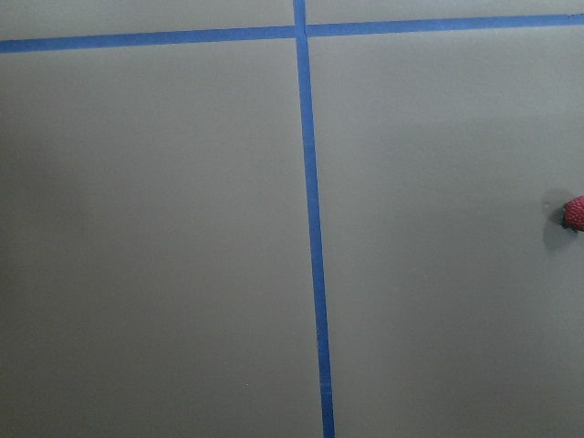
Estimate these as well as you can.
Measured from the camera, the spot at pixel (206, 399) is 14.2 inches away.
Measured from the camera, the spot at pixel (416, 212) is 14.3 inches away.
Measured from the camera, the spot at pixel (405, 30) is 14.0 inches away.
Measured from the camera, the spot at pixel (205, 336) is 14.1 inches away.
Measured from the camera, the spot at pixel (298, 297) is 14.2 inches away.
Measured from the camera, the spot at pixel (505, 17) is 14.1 inches away.
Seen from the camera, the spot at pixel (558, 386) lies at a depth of 14.9 inches.
